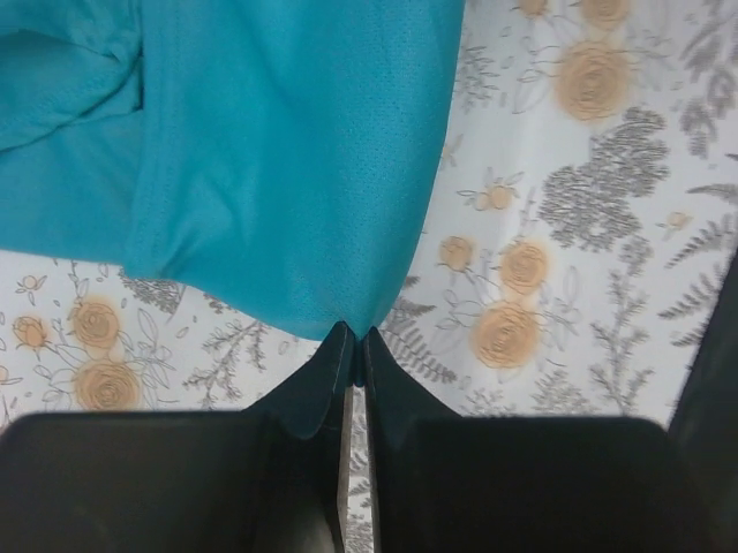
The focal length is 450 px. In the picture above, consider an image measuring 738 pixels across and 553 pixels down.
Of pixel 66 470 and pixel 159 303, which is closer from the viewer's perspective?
pixel 66 470

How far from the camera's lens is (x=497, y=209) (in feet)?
0.83

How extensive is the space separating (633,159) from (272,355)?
9.11 inches

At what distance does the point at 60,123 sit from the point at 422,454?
27.7cm

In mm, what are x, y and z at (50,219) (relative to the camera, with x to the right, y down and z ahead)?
(-170, -34, 246)

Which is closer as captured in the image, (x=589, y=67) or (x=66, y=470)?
(x=66, y=470)

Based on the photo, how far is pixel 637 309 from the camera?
26.1 cm

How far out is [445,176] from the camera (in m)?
0.25

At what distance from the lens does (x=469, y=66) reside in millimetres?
240

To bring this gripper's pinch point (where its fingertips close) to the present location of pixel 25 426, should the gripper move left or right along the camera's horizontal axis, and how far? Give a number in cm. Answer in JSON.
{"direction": "left", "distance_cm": 2.4}

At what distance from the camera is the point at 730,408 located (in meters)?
0.27

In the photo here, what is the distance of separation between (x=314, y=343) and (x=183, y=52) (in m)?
0.17

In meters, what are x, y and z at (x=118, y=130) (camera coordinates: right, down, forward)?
(-0.129, -0.080, 0.239)

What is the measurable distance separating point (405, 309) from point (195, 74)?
167 mm

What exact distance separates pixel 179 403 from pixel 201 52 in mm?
196

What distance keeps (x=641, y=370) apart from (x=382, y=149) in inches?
8.70

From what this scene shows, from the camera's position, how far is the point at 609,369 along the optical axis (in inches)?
10.51

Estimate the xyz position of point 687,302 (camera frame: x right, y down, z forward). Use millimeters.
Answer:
(191, 13, 261)

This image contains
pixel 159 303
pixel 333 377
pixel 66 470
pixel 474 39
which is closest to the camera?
pixel 66 470

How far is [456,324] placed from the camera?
10.32 inches

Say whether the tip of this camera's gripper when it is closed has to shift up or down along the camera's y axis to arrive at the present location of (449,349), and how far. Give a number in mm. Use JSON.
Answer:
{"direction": "down", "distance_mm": 22}

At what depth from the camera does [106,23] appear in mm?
225

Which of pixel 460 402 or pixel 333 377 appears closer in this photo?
pixel 333 377

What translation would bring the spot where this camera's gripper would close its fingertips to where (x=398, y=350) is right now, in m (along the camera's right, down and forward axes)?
(0.024, 0.023, 0.115)

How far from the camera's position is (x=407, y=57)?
14.6 cm

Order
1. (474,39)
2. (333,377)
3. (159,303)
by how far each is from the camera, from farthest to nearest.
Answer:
(159,303) > (474,39) > (333,377)

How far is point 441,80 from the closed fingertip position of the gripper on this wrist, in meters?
0.09
